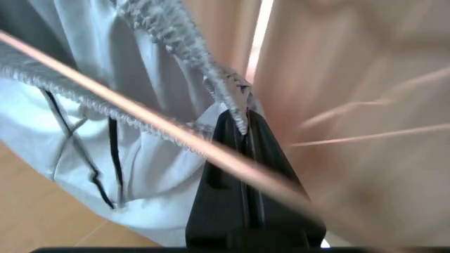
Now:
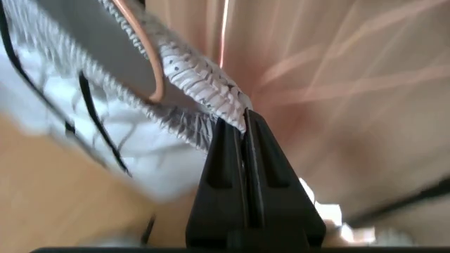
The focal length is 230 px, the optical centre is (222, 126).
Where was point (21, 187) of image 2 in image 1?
[37, 204]
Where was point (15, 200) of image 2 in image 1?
[28, 217]
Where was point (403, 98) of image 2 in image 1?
[437, 152]
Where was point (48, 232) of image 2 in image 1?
out of view
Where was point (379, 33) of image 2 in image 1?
[413, 87]
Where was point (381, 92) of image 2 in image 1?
[413, 144]
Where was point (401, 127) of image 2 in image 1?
[436, 183]
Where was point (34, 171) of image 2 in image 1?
[52, 189]
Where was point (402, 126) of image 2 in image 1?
[436, 182]
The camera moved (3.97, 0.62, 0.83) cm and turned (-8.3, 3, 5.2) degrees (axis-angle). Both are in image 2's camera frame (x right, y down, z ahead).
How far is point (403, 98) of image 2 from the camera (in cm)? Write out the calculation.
In image 1: (437, 152)
Lens distortion: too large to triangulate
Depth by eye ≈ 55.9 cm
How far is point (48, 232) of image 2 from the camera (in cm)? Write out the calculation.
In image 1: out of view, so can't triangulate
Depth by eye ≈ 97.4 cm
